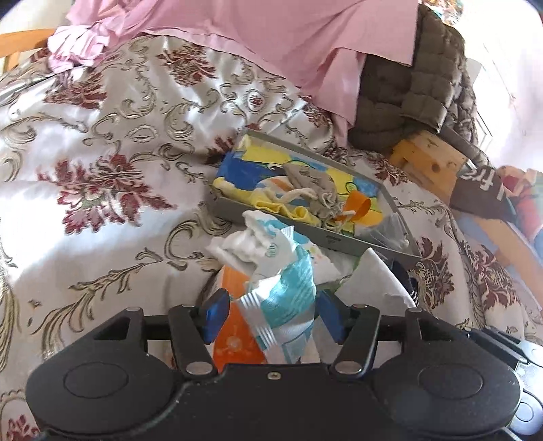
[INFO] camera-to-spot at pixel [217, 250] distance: 9.2 inches
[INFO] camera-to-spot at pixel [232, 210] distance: 12.9 inches
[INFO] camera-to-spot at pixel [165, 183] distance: 13.1 inches
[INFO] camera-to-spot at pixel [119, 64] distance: 15.4 inches
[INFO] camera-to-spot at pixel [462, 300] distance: 12.2 inches
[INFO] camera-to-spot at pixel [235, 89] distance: 20.7 inches
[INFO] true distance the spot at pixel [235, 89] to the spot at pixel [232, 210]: 14.7 inches
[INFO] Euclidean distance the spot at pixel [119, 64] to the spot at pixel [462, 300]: 31.8 inches
